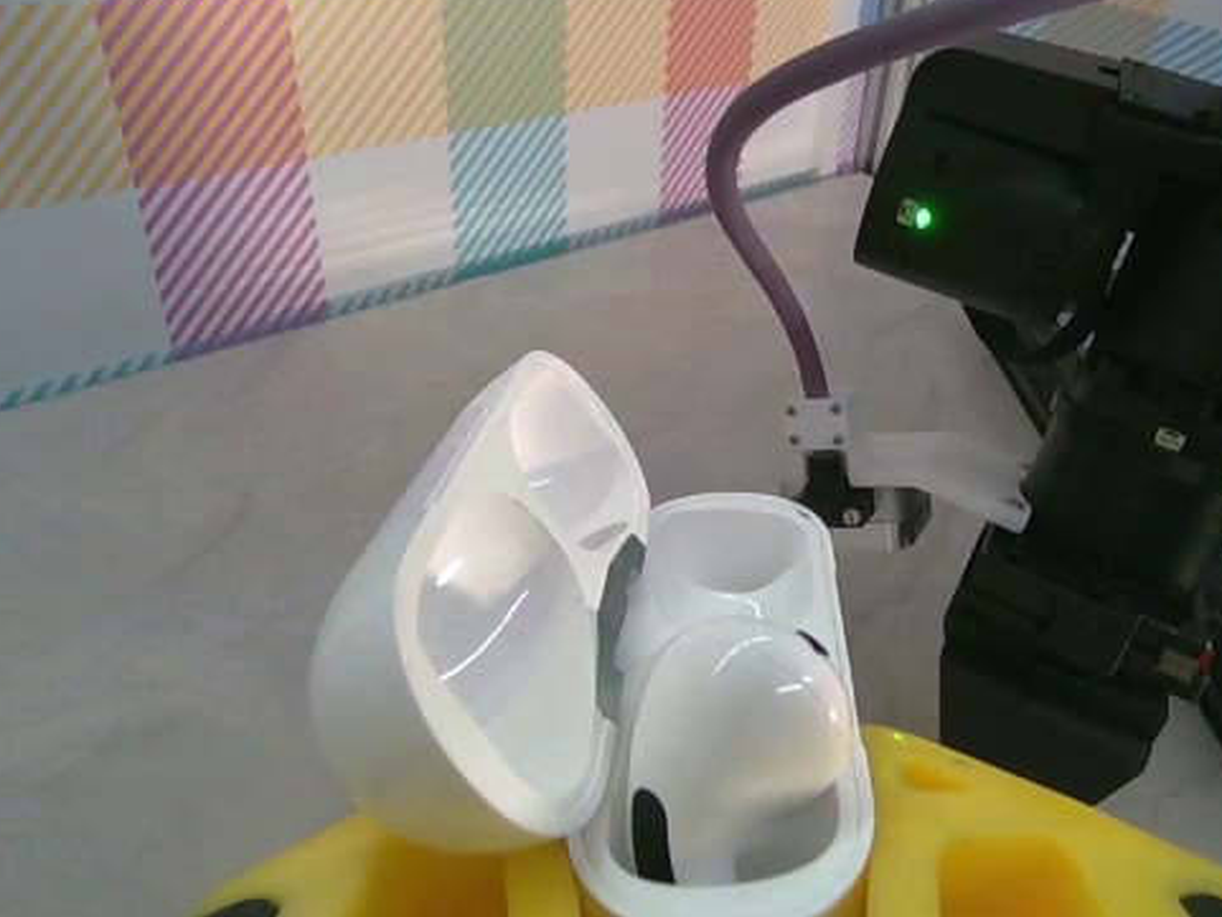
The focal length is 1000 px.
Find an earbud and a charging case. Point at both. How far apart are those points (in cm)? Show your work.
Earbud: at (745, 727), depth ≈ 6.5 cm
Charging case: at (496, 626), depth ≈ 7.1 cm
Offset in the image plane ≈ 1.8 cm
Depth offset = 7.1 - 6.5 = 0.6 cm
Distance = √(offset in the image plane² + depth offset²) = √(1.8² + 0.6²) = 1.9 cm
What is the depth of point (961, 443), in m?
0.309
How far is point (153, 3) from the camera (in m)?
0.455
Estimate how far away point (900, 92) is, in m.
0.851
